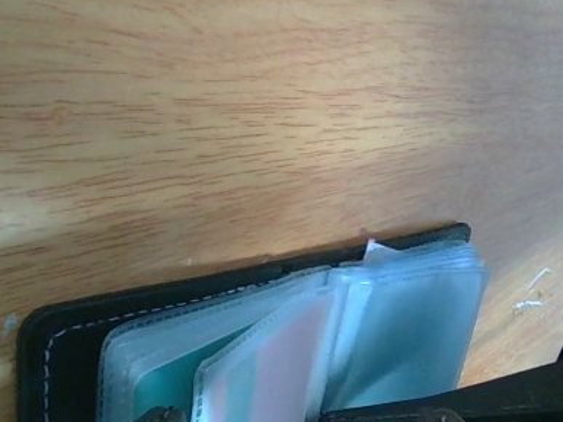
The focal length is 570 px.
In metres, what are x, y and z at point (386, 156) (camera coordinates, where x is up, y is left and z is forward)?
(0.015, -0.029, 0.156)

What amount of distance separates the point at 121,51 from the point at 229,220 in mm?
41

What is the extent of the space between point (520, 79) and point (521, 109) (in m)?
0.013

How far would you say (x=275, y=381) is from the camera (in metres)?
0.122

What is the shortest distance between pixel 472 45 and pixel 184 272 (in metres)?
0.118

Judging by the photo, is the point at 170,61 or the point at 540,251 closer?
the point at 170,61

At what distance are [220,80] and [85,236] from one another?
0.038 meters

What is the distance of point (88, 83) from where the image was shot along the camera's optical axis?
0.089m

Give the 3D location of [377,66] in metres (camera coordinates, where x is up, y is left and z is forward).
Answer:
(0.036, -0.024, 0.142)

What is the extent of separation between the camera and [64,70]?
86 mm

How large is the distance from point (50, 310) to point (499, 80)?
164mm

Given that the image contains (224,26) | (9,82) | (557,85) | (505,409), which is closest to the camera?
(9,82)

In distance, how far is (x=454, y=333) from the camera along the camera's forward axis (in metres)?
0.179

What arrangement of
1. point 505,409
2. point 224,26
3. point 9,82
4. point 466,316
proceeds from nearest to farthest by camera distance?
point 9,82
point 224,26
point 505,409
point 466,316

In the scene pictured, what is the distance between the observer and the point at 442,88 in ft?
0.552

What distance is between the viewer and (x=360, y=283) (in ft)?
0.472

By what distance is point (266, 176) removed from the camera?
0.123 metres

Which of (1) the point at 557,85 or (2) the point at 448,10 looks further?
(1) the point at 557,85

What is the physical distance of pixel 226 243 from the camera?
11.9 cm

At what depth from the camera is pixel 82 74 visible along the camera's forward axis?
8.8 cm

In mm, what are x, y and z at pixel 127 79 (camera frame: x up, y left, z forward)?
(21, 25, 94)

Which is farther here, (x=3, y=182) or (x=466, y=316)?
(x=466, y=316)

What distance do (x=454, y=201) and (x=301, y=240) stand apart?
79mm
